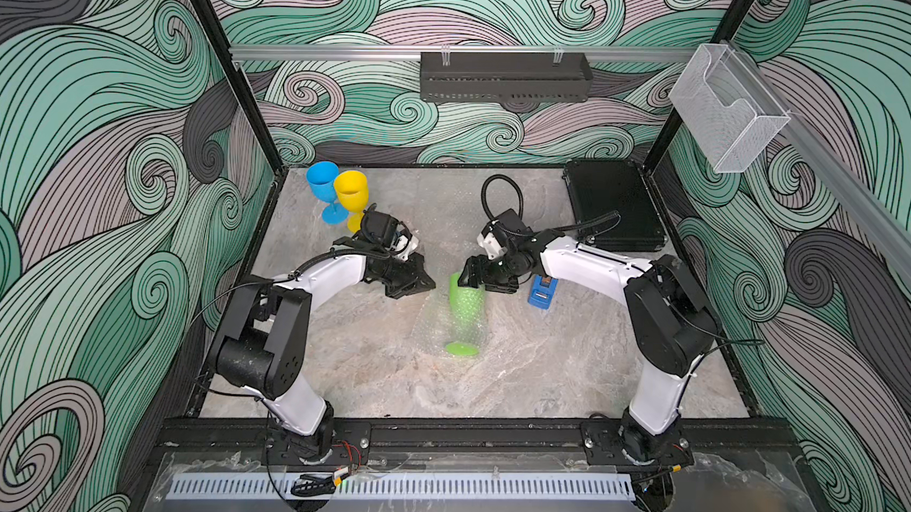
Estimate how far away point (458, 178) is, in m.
1.20
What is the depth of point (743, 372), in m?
0.88
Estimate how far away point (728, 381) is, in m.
0.83
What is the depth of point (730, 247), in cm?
93.9
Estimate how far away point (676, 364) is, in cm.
48.3
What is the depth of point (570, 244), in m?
0.65
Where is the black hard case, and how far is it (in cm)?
(614, 210), 63.2 cm
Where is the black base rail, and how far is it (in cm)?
(478, 434), 76.4 cm
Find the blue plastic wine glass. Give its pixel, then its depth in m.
(320, 175), 0.992 m
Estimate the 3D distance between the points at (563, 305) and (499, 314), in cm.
15.7
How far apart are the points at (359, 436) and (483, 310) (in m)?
0.35
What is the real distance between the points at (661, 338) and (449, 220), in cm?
67.1
